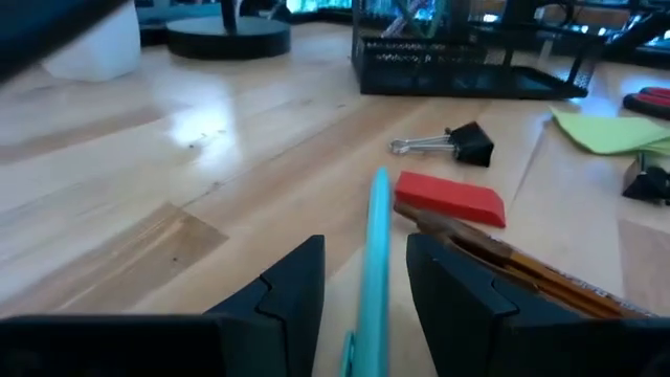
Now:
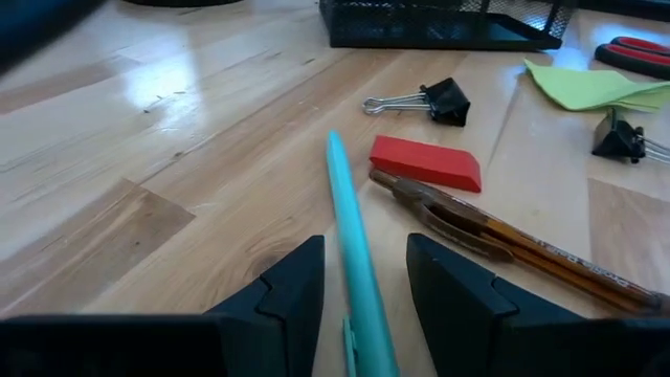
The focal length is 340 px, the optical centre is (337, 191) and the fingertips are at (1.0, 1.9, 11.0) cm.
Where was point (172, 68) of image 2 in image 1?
[215, 110]
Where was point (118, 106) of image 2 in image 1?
[167, 141]
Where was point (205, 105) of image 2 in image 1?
[243, 142]
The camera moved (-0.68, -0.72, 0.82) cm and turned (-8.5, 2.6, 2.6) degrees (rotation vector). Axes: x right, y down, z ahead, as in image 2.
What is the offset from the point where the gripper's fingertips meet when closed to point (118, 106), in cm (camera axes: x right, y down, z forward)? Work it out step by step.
Match in image 1: (167, 141)
Lens distortion: too large to triangulate
Depth ≈ 16.0 cm
Right of the camera = (x - centre x) · depth / focal length = (118 - 337) · 16.0 / 340 = -10.3 cm
Down from the camera = (y - centre y) · depth / focal length = (106 - 191) · 16.0 / 340 = -4.0 cm
From the fingertips = (right, down, depth) - fingertips = (-10.3, -4.0, 16.0) - (1.0, 1.9, 11.0) = (-11.3, -5.9, 5.0) cm
Is that point where the fingertips would close? no
